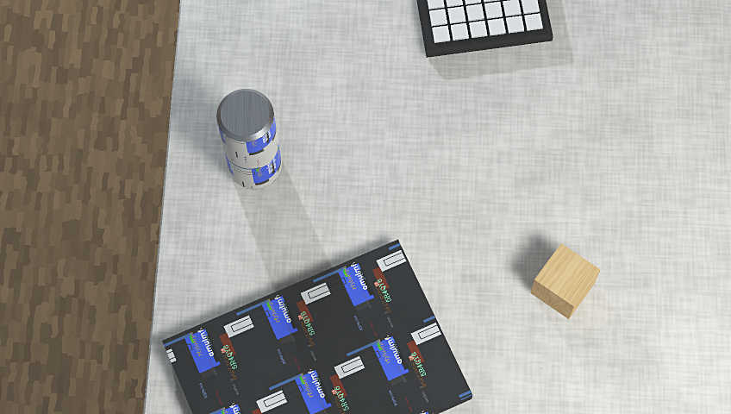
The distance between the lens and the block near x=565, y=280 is 1.5 m.
